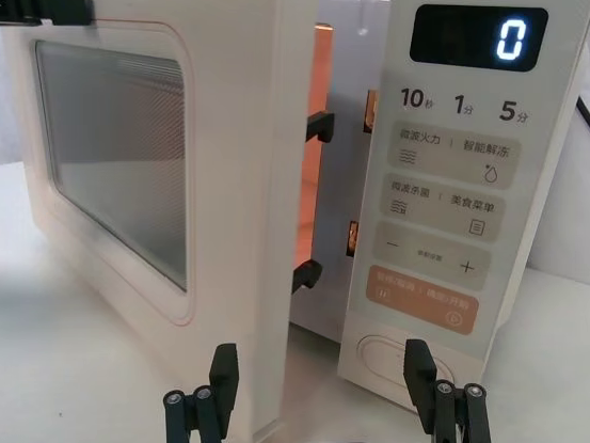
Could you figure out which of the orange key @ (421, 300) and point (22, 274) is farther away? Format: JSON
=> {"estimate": "point (22, 274)"}
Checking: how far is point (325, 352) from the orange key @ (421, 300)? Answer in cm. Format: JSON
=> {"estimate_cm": 11.5}
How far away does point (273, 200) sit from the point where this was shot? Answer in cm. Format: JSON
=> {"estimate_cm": 16.4}
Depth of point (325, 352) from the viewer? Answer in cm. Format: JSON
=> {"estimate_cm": 31.7}
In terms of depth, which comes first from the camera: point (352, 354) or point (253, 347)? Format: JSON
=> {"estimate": "point (253, 347)"}
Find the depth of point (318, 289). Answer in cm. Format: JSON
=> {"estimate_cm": 29.4}
